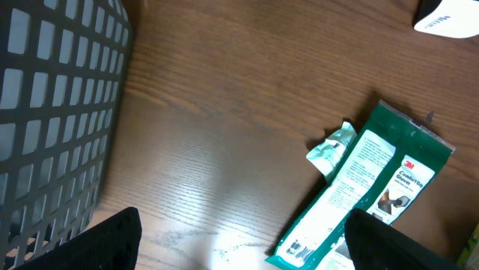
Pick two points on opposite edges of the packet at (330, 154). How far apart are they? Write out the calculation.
Actual span ≈ 7.6 cm
Opposite edges: (317, 167), (355, 133)
Span in the image = √((355 − 317)² + (167 − 133)²) = 51 px
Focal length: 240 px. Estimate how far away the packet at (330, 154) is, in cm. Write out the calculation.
Depth = focal length × actual span / span in the image = 240 × 7.6 / 51 = 35.8 cm
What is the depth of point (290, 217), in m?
0.40
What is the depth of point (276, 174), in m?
0.39
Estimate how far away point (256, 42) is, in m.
0.36
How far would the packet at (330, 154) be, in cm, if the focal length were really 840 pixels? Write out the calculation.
Depth = focal length × actual span / span in the image = 840 × 7.6 / 51 = 125.2 cm
